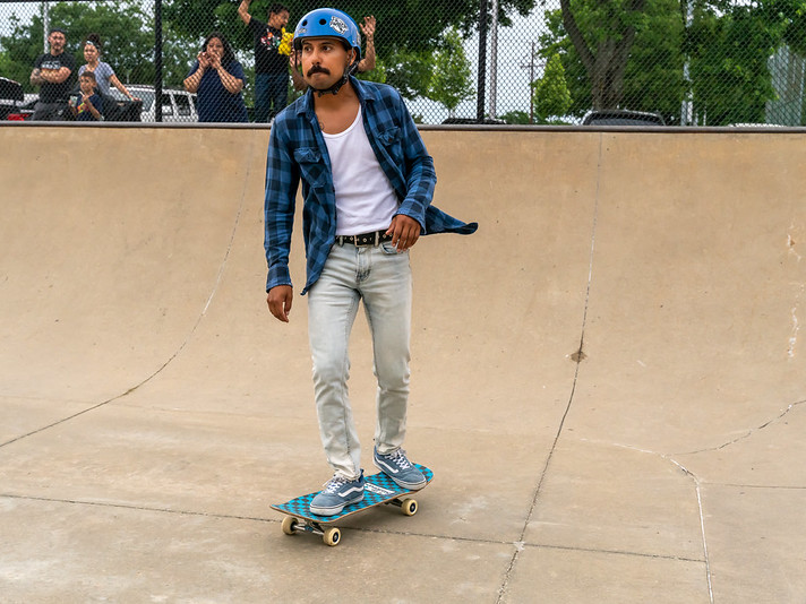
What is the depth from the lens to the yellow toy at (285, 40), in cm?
839.1
